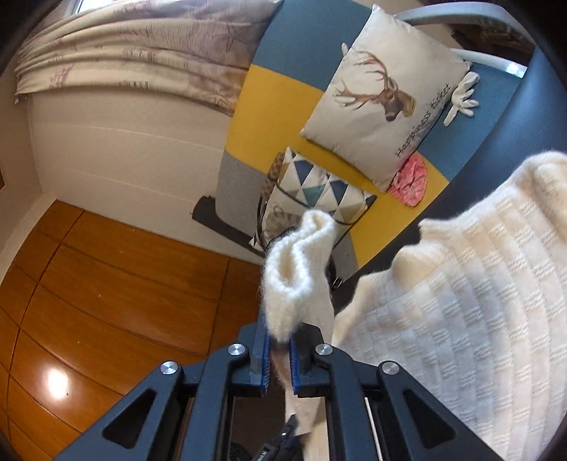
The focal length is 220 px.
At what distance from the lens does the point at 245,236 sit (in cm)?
110.1

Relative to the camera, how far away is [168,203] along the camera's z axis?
1.258 meters

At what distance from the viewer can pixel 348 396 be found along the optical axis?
0.164ft

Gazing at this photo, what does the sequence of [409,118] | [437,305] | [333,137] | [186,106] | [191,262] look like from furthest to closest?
[191,262] → [186,106] → [333,137] → [409,118] → [437,305]

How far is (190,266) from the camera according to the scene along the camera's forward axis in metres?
1.421

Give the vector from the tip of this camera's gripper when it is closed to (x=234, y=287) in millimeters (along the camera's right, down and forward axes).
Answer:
(-302, 231, 1330)

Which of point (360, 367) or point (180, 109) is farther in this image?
point (180, 109)

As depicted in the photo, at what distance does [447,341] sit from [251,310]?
1.341m

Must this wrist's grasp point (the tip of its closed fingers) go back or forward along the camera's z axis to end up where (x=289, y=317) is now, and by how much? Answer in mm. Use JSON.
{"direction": "back", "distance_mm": 48}

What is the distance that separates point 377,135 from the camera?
46.7 cm

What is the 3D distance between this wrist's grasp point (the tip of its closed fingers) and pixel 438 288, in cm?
16.0

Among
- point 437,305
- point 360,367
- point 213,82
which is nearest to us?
point 360,367

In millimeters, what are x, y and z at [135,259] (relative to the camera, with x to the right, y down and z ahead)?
(-982, 76, 1269)

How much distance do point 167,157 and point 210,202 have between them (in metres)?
0.366

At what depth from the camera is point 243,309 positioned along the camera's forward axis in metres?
1.378

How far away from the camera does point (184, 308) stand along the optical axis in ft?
3.992

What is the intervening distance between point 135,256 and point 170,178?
609mm

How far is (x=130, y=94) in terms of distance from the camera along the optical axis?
0.705 metres

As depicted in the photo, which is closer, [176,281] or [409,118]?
[409,118]

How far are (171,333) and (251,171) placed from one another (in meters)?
0.985

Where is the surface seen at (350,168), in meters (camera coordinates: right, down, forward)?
(0.231, -0.256, 0.643)

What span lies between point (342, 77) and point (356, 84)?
0.048m

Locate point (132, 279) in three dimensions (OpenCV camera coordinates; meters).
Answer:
(-0.947, 0.207, 1.172)

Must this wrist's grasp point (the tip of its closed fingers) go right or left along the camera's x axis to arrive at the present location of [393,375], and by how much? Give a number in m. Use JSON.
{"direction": "right", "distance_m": 0.037}

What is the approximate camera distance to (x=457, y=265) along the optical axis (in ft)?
0.497

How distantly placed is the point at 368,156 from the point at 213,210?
0.845 meters

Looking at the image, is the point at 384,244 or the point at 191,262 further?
the point at 191,262
